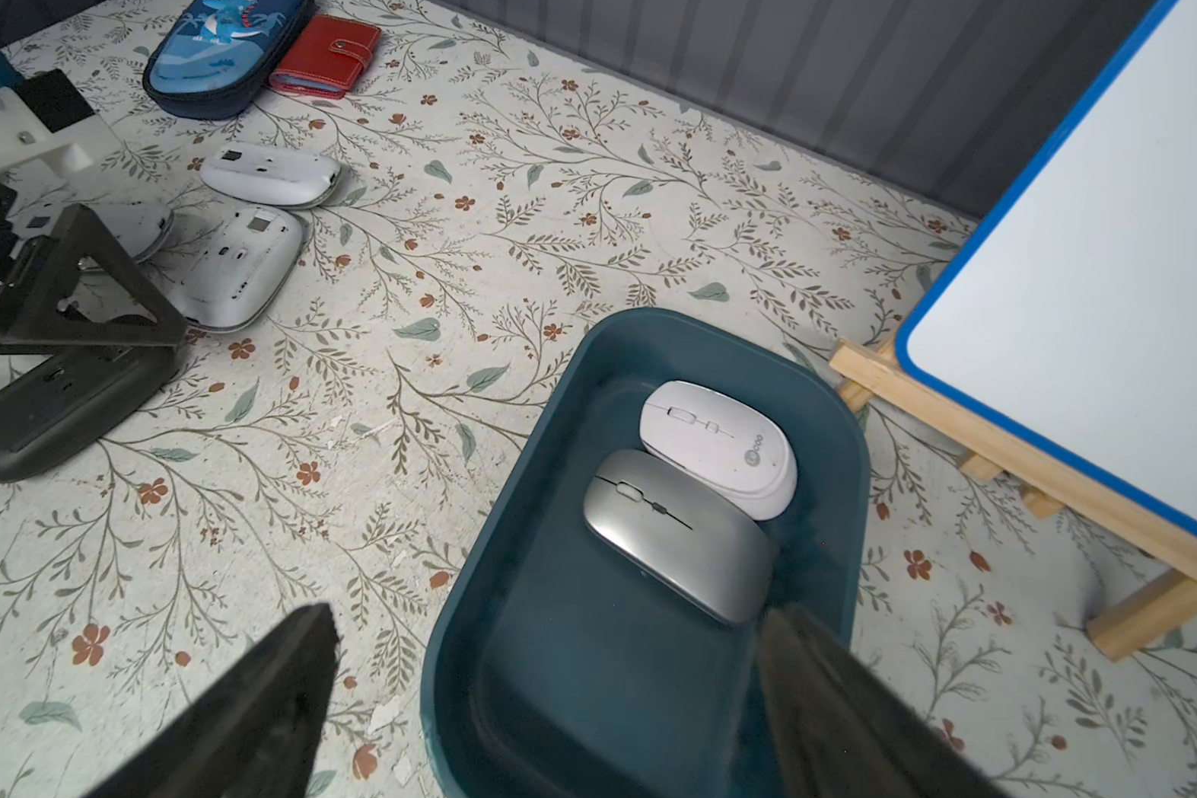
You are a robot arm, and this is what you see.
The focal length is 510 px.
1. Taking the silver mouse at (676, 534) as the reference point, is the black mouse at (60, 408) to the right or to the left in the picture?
left
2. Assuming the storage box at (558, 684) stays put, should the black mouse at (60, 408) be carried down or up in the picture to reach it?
down
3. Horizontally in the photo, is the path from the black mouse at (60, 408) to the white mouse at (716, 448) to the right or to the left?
right
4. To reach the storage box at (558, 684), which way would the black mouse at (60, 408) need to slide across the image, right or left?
right
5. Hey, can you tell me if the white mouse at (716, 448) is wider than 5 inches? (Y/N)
N
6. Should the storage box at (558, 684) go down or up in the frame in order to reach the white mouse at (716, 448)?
up
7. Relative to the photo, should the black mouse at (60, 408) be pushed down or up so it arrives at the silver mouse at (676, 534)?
down
